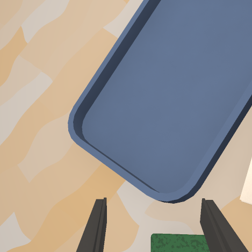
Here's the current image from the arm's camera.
Depth-wise, which is further back, the point at <115, 10> or the tray near <181, 86>?
=> point at <115, 10>
Depth-wise, which is further back, the point at <183, 174> or the point at <74, 178>?
=> point at <74, 178>
Depth-wise, which is further back, the point at <61, 174> or the point at <94, 3>?
=> point at <94, 3>
Please tell me the depth of the point at <129, 170> as seen from the camera. In centimetres, please. Roughly is fine. Number only.
=> 34
From where this photo was taken, how far away is the point at <176, 184> (centimetres)? Roughly is fine. Number only.
=> 32
